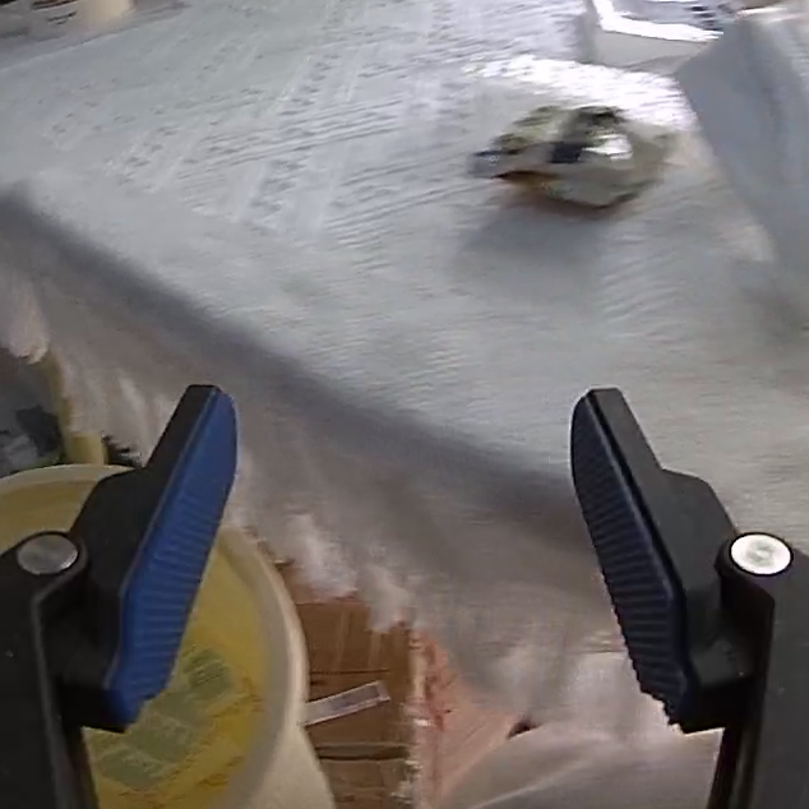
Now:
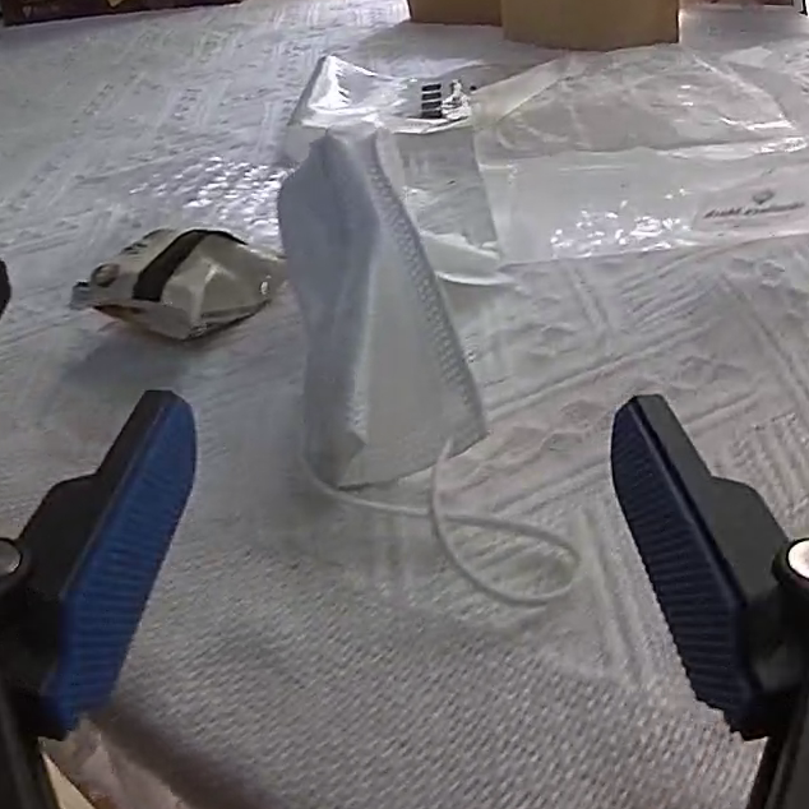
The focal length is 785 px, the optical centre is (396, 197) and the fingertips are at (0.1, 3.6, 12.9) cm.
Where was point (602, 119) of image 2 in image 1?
out of view
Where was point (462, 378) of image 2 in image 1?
out of view
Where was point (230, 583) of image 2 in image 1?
[756, 413]
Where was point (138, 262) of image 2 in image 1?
[541, 132]
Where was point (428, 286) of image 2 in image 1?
out of view
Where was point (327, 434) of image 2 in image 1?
out of view
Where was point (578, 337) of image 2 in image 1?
out of view
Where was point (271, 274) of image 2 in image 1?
[653, 153]
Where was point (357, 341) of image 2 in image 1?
out of view
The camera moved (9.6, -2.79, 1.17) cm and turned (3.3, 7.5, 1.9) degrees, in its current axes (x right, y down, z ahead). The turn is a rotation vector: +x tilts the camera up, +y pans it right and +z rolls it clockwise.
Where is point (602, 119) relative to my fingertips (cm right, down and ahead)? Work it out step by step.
Same point in image 1: out of view, so can't triangulate
Depth by eye ≈ 33.7 cm
Right of the camera ≈ 9.1 cm
Down from the camera ≈ -3.4 cm
From the fingertips = (right, down, depth) - fingertips = (9.1, -3.4, 33.7) - (0.1, 3.6, 12.9) = (9.0, -7.0, 20.8) cm
Between the fingers? no
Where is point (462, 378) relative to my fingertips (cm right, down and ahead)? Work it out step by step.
Same point in image 1: out of view, so can't triangulate
Depth by eye ≈ 17.4 cm
Right of the camera = (x - centre x) · depth / focal length = (462 - 396) · 17.4 / 785 = 1.5 cm
Down from the camera = (y - centre y) · depth / focal length = (378 - 197) · 17.4 / 785 = 4.0 cm
From the fingertips = (right, down, depth) - fingertips = (1.5, 4.0, 17.4) - (0.1, 3.6, 12.9) = (1.4, 0.4, 4.5) cm
Between the fingers? no
